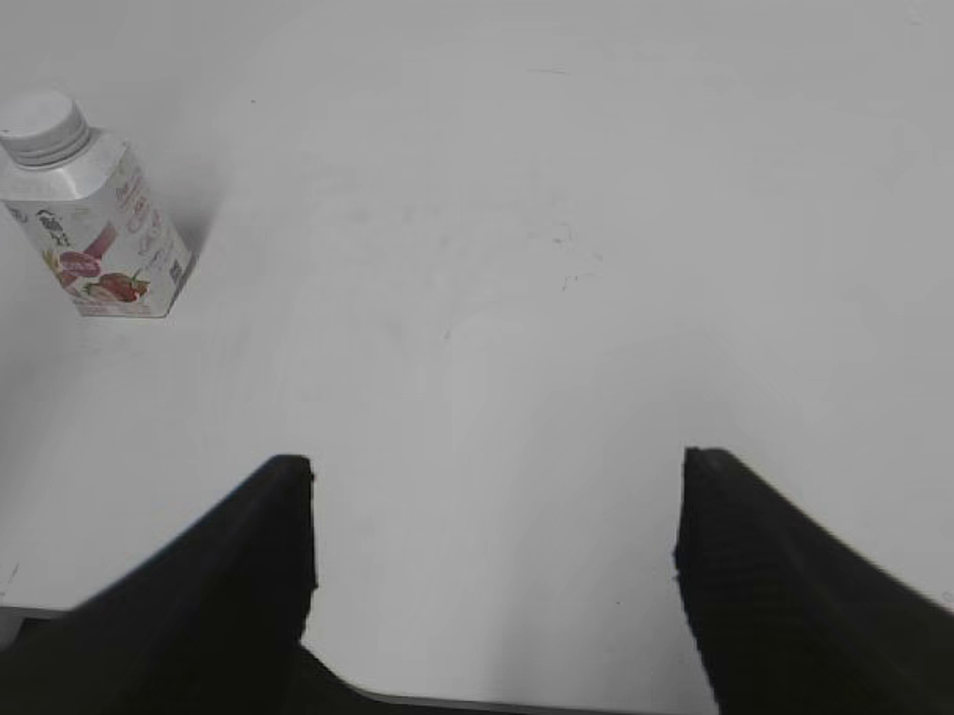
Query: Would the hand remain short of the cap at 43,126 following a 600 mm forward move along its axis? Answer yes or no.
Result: no
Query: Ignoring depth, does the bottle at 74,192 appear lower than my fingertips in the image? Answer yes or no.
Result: no
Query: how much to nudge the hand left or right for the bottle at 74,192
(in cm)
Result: 20.3 cm to the left
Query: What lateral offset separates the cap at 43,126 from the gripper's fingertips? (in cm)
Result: 21.3 cm to the left
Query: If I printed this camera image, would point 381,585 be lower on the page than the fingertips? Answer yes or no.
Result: yes
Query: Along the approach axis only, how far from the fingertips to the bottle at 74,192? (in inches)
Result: 11.3 in
